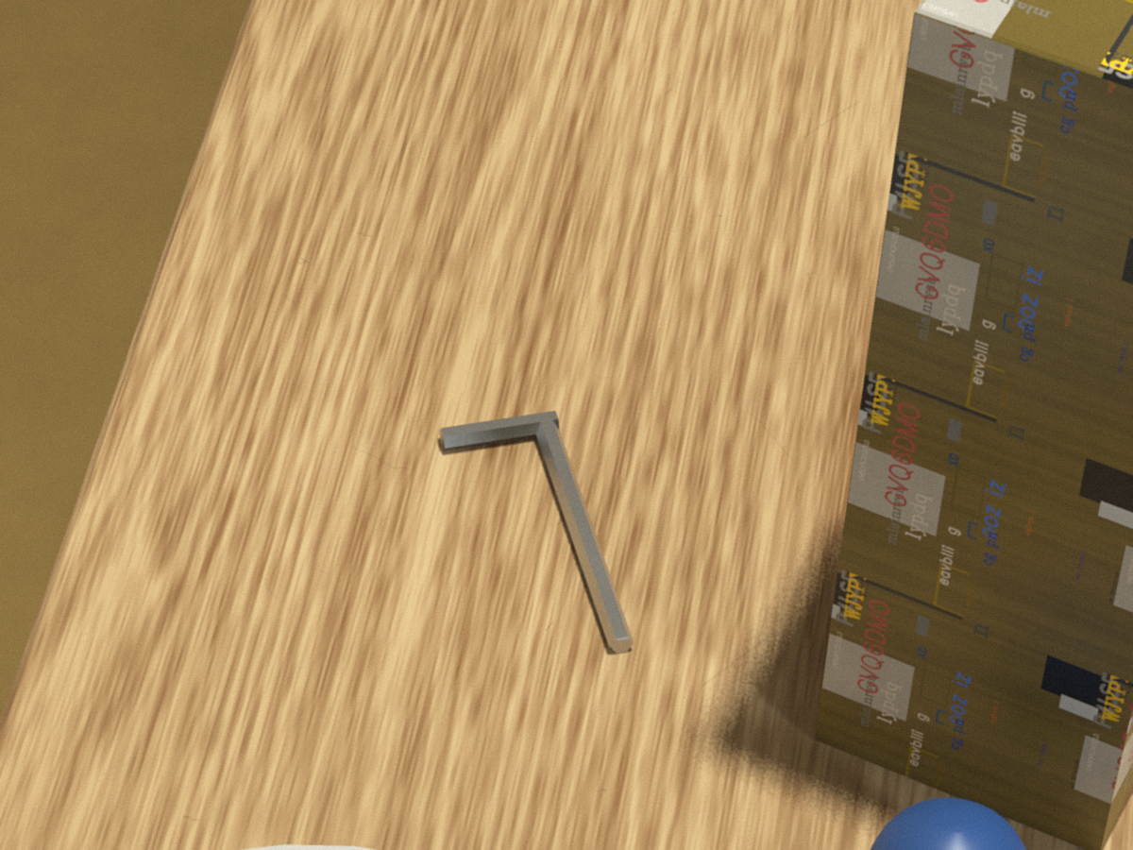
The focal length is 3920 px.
**Question:** How far away from the viewer does point x=931, y=780 sit?
**Answer:** about 33.9 inches

**Question:** Seen from the camera, which is farther off, point x=994, y=769 or point x=1062, y=5?
**Answer:** point x=994, y=769

**Question:** How far is point x=282, y=501 from where the picture was taken?
**Answer:** about 36.0 inches

**Question:** If I'm looking through this camera, how far away is the hex key at x=567, y=501?
**Answer:** about 35.9 inches

**Question:** How far is point x=933, y=633 from me, looking through this camera?
**Answer:** about 32.6 inches

**Question:** From the camera, how far is point x=1042, y=796?
**Answer:** about 33.3 inches

**Question:** How distant is the hex key at x=567, y=501 from point x=933, y=633?
**Answer:** about 4.6 inches

**Question:** Along the viewing direction, how far away is point x=102, y=486?
**Answer:** about 36.0 inches

